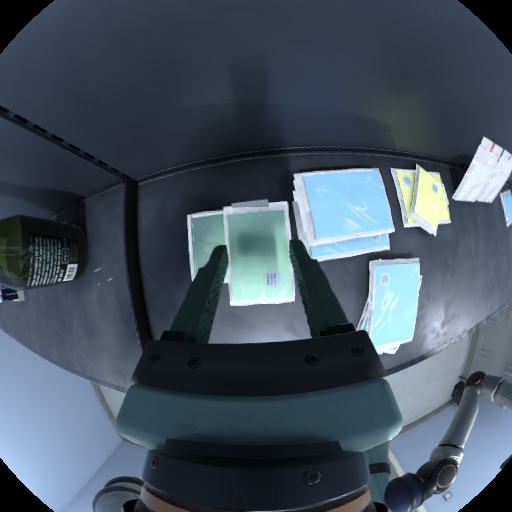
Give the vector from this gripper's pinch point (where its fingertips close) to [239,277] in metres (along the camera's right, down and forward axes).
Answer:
(-0.016, 0.023, 0.001)

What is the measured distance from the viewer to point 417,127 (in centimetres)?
13.7

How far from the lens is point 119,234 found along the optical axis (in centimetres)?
21.4

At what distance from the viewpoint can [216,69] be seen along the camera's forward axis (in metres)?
0.088

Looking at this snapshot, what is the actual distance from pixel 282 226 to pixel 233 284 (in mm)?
66

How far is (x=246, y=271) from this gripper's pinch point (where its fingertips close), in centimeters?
2.1

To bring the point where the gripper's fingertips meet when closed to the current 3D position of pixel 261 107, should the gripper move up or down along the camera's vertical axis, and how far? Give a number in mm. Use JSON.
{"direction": "up", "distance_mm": 124}

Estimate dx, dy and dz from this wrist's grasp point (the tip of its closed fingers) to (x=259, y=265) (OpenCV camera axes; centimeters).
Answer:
(0.1, 1.3, 0.0)

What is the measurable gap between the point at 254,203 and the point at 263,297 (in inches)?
3.29

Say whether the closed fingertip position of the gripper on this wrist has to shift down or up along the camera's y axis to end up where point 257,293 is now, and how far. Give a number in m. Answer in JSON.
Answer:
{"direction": "down", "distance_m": 0.037}

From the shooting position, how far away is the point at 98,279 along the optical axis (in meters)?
0.216

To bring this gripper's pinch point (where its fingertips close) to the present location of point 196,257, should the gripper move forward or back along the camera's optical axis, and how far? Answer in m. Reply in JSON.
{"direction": "forward", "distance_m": 0.047}

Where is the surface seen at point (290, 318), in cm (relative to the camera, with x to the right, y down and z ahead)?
(4.0, 7.2, 21.6)

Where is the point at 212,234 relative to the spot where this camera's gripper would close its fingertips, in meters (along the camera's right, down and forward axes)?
(-0.051, -0.020, 0.046)

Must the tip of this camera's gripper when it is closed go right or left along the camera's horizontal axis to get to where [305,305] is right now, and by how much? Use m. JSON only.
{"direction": "right", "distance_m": 0.025}

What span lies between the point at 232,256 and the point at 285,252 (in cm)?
4.6

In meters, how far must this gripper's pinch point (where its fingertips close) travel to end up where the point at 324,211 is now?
0.089

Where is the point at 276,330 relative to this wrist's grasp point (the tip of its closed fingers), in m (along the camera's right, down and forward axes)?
(0.022, 0.091, 0.049)

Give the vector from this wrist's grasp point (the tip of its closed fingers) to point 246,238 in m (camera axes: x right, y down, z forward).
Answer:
(-0.010, -0.011, 0.000)

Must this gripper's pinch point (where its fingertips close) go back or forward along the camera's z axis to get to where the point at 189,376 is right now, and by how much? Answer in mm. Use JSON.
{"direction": "back", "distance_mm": 119}
